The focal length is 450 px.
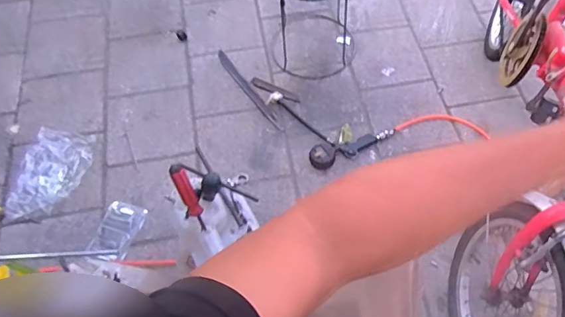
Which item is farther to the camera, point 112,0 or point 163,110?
point 112,0

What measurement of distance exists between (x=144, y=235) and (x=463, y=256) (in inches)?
31.04

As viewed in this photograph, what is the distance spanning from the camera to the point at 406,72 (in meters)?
1.41

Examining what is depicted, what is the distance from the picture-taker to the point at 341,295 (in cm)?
53.7

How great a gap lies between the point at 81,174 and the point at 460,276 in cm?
101.7

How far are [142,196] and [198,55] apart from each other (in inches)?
20.35

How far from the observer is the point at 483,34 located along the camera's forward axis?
1.45m

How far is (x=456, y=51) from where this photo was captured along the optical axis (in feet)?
4.72

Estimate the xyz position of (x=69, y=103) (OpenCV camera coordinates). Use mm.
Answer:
(-627, -160, 1449)

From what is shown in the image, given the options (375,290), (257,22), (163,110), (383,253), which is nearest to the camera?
(383,253)

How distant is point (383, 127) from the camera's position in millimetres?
1311

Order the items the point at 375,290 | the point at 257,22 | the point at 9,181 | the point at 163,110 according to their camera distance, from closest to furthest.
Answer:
the point at 375,290
the point at 9,181
the point at 163,110
the point at 257,22

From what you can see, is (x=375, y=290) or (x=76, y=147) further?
(x=76, y=147)

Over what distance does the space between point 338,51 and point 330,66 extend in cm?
5.7

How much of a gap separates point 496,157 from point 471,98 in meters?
1.11

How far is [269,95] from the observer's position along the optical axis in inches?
54.27

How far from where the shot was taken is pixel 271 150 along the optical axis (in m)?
1.29

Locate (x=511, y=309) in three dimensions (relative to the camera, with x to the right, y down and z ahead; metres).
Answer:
(0.467, 0.307, 0.838)

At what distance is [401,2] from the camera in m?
1.55

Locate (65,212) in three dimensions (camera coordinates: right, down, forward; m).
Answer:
(-0.545, 0.141, 1.214)

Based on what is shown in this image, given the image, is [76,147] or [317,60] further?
[317,60]

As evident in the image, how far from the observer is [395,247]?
345 mm

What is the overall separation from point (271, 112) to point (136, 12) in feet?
2.11
